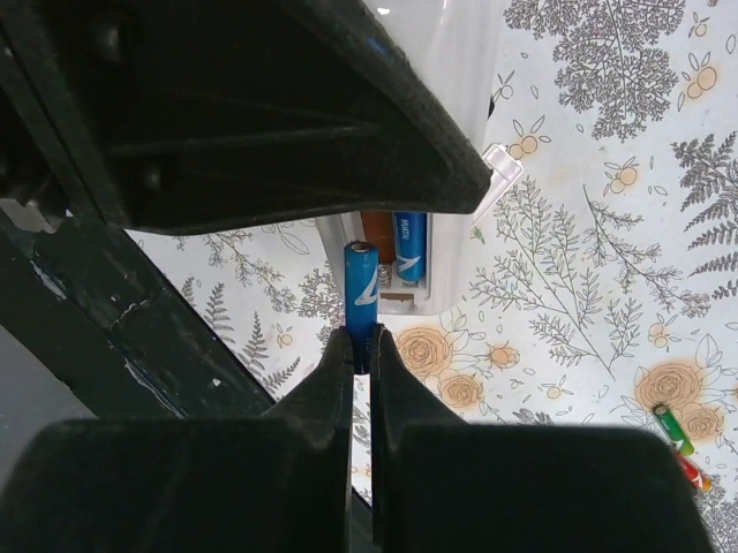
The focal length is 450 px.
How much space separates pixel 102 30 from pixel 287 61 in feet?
0.089

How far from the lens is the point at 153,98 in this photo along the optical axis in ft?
0.261

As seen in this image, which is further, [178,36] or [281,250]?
[281,250]

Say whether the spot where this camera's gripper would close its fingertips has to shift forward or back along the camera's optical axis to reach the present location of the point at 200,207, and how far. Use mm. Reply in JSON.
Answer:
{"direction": "back", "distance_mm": 53}

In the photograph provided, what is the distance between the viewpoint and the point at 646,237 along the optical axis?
0.270 m

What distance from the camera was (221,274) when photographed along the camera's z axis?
0.291 m

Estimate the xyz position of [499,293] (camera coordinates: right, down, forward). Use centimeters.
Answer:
(8.3, 0.7, 28.7)

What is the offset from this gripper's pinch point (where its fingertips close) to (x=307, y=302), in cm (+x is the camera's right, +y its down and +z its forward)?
(-3.9, -0.6, 14.6)

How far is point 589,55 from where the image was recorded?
0.776 feet

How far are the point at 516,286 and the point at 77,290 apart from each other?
0.948 ft

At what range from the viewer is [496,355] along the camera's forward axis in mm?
304

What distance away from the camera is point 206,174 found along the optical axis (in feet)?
0.322

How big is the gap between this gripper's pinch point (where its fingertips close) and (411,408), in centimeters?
6.7

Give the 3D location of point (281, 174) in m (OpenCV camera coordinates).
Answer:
(-0.019, -0.023, 0.099)

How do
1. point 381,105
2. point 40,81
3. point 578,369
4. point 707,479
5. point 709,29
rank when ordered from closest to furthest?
point 40,81
point 381,105
point 709,29
point 578,369
point 707,479

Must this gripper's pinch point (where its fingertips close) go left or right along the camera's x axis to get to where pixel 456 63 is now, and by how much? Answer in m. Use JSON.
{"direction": "right", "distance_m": 0.018}

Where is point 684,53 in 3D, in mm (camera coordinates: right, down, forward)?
(165, -119, 234)

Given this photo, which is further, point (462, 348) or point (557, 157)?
point (462, 348)

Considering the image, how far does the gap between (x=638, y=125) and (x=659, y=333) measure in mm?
135

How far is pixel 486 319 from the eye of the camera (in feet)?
0.966

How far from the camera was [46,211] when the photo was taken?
8.0cm

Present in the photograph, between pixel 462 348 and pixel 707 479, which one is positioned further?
pixel 707 479

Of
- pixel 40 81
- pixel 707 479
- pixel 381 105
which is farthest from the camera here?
pixel 707 479

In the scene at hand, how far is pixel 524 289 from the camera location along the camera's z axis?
0.286 m

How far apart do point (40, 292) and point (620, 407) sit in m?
0.406

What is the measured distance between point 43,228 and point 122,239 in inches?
8.95

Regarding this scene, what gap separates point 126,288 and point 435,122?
278mm
